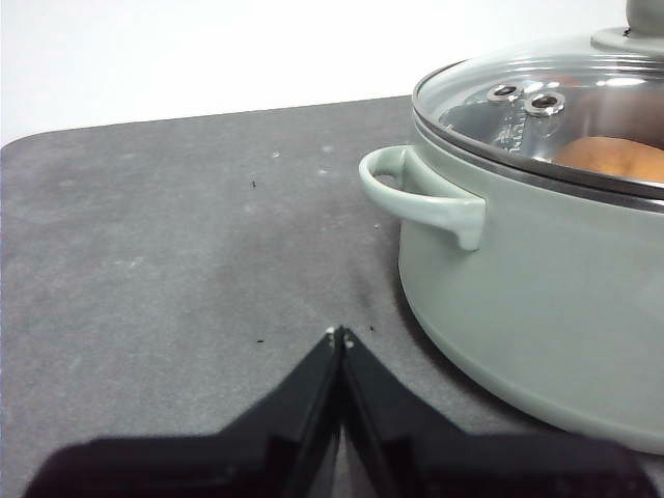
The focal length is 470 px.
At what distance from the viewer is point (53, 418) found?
257mm

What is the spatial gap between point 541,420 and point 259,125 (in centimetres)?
54.3

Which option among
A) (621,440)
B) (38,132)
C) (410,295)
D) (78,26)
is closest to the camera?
(621,440)

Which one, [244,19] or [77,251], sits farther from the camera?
[244,19]

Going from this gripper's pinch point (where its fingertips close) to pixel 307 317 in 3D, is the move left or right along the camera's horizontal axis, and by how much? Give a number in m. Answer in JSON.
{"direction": "left", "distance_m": 0.022}

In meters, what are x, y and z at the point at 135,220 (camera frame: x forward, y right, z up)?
(0.443, -0.191, 0.028)

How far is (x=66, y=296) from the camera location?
13.71 inches

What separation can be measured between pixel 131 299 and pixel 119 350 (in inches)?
2.07

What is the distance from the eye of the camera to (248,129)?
0.648m

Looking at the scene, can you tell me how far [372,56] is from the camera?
2.364 ft

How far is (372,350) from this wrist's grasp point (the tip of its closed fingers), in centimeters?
16.1

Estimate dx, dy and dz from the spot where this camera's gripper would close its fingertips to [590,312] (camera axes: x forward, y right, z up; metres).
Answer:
(0.045, 0.094, 0.003)

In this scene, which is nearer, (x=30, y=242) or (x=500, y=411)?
(x=500, y=411)

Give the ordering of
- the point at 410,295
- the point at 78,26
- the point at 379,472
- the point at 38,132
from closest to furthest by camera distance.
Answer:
the point at 379,472
the point at 410,295
the point at 78,26
the point at 38,132

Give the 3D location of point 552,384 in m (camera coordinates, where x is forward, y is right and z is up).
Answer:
(0.201, 0.090, -0.057)

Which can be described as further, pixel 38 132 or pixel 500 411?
pixel 38 132

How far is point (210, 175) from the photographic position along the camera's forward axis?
1.716 feet

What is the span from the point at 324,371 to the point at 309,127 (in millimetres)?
577

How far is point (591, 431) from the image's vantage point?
0.200 m

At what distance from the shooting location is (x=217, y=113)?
720 millimetres

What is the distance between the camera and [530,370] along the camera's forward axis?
0.206 metres

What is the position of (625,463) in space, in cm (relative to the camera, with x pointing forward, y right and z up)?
(5.3, 3.2, -2.4)

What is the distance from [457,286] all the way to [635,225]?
8.4 centimetres

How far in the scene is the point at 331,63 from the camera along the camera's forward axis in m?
0.715

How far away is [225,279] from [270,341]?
8.0cm

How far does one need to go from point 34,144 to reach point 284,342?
546 mm

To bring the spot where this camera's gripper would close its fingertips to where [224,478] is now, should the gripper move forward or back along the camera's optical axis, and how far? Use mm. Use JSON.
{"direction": "back", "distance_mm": 81}
